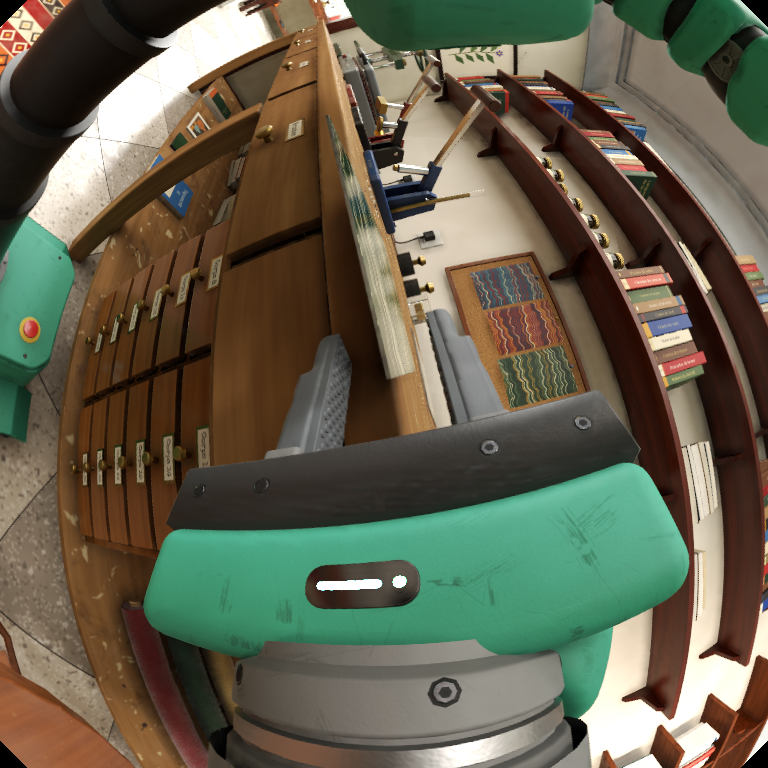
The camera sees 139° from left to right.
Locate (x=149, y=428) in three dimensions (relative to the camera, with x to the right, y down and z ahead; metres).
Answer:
(-0.332, 0.063, 0.358)

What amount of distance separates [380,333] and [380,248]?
6.05 inches

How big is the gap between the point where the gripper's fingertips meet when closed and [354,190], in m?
0.094

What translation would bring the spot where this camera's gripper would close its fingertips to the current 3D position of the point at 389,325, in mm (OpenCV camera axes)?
(2, -11, 22)

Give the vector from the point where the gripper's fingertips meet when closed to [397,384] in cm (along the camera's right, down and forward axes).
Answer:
(0.6, 2.2, 2.0)

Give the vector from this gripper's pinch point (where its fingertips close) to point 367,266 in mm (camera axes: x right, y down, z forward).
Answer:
(-9, -32, -14)

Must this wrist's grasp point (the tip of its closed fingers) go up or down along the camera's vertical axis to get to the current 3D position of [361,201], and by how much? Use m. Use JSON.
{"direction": "up", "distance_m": 0.101}

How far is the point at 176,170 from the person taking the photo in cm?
45.9

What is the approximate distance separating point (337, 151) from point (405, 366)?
0.470ft

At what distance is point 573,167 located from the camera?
3.456 ft

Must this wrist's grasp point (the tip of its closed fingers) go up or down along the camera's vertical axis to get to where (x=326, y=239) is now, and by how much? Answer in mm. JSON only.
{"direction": "up", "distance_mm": 84}

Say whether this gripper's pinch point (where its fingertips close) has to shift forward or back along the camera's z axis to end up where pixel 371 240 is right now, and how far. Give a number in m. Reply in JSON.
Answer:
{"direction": "forward", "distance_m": 0.037}

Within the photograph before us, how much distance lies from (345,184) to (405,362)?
130 millimetres

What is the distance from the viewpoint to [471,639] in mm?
32

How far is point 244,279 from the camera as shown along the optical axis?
240 millimetres

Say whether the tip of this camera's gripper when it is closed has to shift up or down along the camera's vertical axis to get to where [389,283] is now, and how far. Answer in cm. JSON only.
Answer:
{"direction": "up", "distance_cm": 6.3}

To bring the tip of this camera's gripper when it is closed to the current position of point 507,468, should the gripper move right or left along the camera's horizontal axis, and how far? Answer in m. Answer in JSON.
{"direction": "right", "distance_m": 0.021}

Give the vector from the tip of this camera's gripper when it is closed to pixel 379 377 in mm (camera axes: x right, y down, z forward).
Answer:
(-4, 18, 20)

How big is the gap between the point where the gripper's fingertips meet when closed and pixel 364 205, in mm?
119

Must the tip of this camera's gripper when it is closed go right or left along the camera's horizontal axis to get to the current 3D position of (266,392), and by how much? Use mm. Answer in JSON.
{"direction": "left", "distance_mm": 81}
